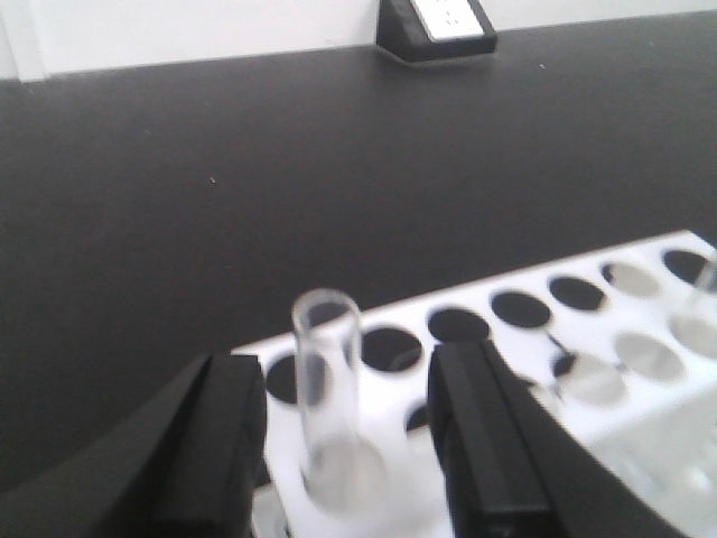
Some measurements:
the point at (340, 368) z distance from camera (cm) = 13.1
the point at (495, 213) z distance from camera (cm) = 44.5
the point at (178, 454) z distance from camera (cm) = 8.5
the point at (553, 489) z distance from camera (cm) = 7.2
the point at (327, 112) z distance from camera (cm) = 58.4
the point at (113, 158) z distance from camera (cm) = 47.4
